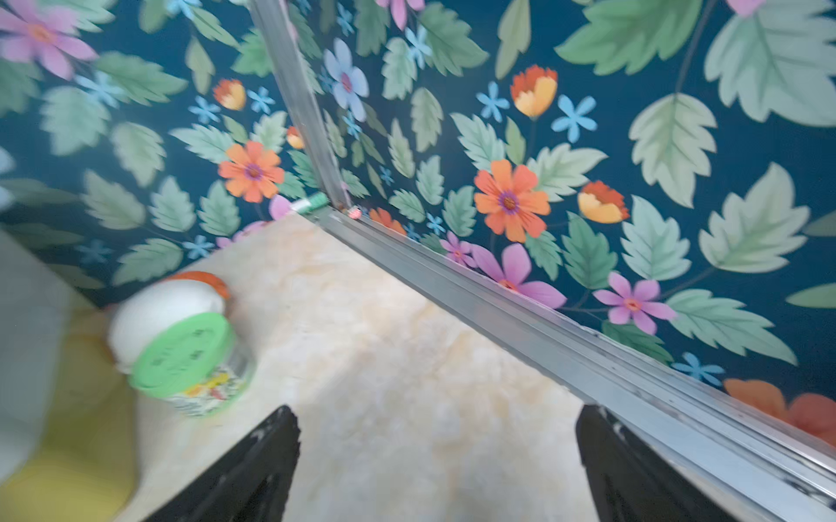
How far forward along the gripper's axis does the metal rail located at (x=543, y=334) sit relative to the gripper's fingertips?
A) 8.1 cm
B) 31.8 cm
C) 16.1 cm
C
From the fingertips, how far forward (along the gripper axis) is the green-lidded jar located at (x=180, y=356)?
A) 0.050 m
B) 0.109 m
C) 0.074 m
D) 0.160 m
B
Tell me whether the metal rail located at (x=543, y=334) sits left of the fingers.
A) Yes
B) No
B
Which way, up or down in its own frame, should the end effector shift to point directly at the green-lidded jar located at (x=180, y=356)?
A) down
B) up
A
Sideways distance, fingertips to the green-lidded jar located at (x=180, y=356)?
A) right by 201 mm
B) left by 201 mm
B
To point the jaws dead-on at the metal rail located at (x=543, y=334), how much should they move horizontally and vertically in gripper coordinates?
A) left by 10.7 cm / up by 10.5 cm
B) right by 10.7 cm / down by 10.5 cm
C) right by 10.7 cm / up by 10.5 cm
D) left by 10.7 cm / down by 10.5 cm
B
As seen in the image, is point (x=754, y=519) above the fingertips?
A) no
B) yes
A
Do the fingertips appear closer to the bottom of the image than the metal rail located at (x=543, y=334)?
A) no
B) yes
B
